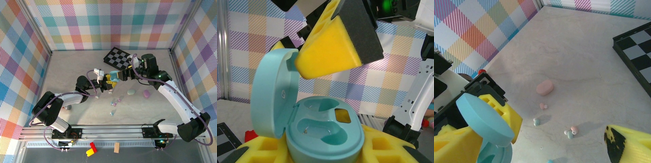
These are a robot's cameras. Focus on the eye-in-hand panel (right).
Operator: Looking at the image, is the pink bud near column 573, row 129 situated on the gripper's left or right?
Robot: Right.
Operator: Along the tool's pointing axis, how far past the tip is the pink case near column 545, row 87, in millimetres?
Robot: 326 millimetres.
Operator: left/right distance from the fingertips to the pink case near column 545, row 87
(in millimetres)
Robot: 11 millimetres right.
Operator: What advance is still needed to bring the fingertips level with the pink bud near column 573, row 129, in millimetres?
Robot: 196 millimetres.
